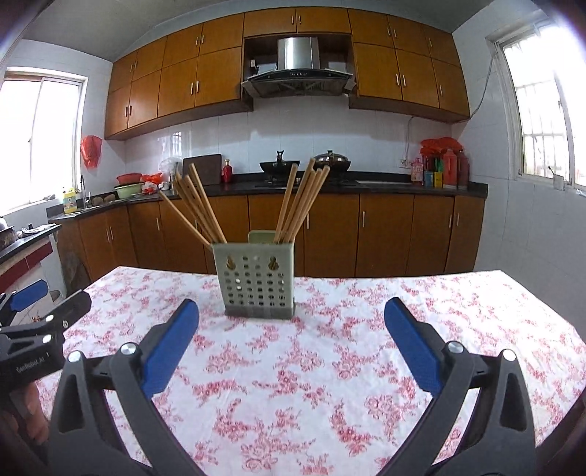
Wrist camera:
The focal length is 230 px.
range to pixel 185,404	0.19 metres
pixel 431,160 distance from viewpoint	1.68 metres
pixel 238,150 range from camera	1.92 metres
